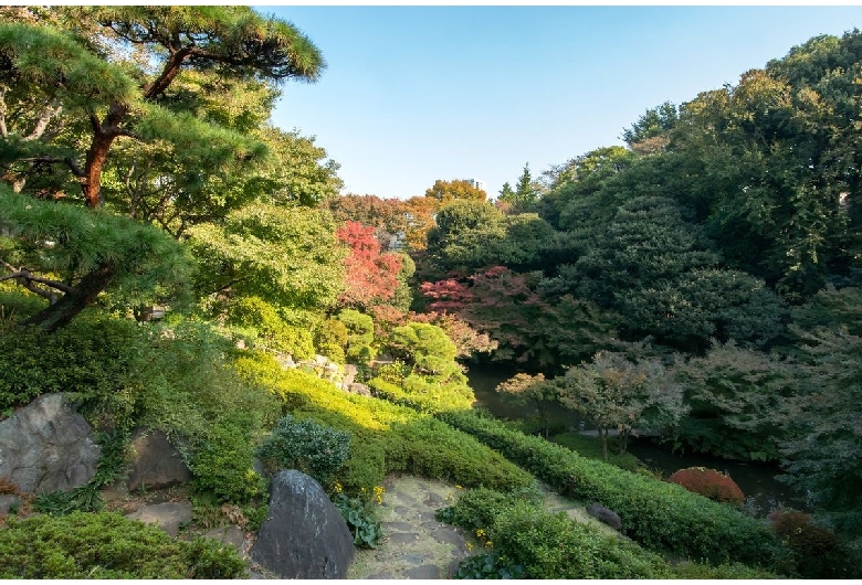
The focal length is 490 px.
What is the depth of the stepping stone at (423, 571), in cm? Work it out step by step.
Opposite edges: (405, 572), (440, 572)
Physical span ~ 31.6 cm
Span in the image = 440 - 405 = 35 px
Depth = focal length * physical span / span in the image = 490 * 31.6 / 35 = 442.4 cm
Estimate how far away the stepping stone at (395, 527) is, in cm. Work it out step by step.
Opposite edges: (382, 526), (412, 526)
Physical span ~ 31.8 cm
Span in the image = 412 - 382 = 30 px
Depth = focal length * physical span / span in the image = 490 * 31.8 / 30 = 519.4 cm
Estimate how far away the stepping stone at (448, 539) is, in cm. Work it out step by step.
Opposite edges: (431, 531), (465, 543)
Physical span ~ 37.5 cm
Span in the image = sqrt((465 - 431)**2 + (543 - 531)**2) = 36 px
Depth = focal length * physical span / span in the image = 490 * 37.5 / 36 = 510.4 cm
